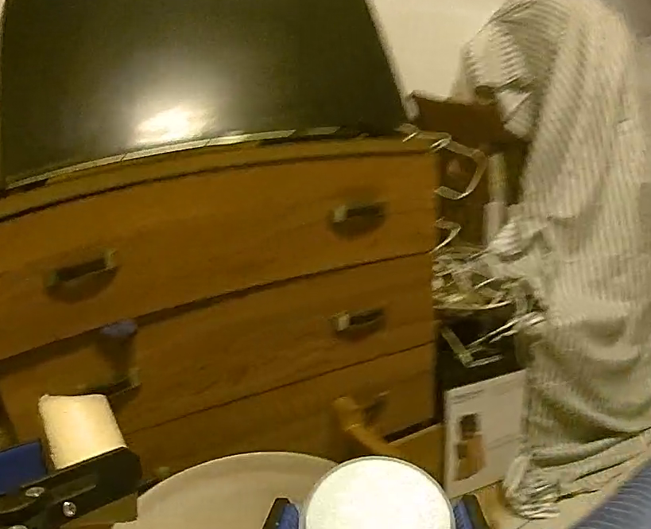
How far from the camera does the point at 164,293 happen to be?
64.9 centimetres

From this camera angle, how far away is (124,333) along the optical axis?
2.022 ft

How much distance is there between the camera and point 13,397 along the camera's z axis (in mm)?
566

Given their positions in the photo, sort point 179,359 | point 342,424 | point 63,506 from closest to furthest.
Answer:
point 63,506, point 342,424, point 179,359

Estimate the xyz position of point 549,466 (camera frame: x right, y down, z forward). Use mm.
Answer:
(537, 464, 1005)

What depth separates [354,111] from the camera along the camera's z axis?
0.99 m

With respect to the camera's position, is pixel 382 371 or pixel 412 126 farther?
pixel 412 126

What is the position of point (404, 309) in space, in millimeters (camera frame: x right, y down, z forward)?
(139, 77, 850)

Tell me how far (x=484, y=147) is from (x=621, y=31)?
56.7 centimetres

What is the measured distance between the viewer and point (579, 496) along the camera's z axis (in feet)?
3.08

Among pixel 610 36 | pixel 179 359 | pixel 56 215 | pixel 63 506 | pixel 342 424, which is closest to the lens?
pixel 63 506

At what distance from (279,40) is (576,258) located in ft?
2.75

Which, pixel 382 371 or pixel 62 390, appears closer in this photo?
pixel 62 390

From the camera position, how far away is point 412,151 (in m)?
0.79

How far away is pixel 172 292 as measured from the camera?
0.65 metres

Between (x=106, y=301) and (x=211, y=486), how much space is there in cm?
32.0

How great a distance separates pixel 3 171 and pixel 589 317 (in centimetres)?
121.0

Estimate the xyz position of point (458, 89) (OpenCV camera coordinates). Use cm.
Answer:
(35.8, -51.8, 130.9)

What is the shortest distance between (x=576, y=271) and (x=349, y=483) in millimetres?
1127

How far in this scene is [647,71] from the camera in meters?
1.24

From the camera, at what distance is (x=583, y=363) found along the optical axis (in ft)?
3.24

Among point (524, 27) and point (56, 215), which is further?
point (524, 27)

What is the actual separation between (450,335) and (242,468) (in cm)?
62.2
